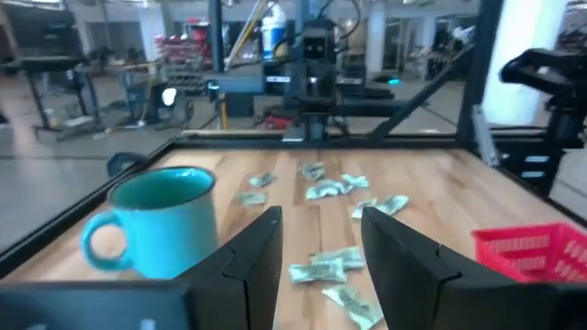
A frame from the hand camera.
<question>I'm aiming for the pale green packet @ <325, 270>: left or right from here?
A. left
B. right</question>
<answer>B</answer>
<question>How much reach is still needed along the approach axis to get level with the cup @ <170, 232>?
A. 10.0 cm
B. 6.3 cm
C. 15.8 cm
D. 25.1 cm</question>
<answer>C</answer>
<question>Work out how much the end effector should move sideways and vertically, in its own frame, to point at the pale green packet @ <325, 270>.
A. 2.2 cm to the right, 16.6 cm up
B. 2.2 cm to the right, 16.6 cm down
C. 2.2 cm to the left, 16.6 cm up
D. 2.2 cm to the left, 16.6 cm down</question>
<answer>B</answer>
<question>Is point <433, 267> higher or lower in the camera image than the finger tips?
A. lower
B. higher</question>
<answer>A</answer>
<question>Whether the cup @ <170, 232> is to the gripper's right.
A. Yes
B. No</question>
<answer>B</answer>
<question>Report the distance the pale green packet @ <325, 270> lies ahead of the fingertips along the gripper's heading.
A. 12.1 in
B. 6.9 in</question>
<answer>B</answer>
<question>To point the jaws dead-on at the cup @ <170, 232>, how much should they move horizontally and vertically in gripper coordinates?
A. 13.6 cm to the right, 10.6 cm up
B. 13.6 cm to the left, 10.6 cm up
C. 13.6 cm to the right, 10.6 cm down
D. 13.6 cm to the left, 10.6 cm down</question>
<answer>D</answer>
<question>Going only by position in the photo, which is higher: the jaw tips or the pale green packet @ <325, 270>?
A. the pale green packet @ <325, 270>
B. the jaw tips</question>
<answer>B</answer>
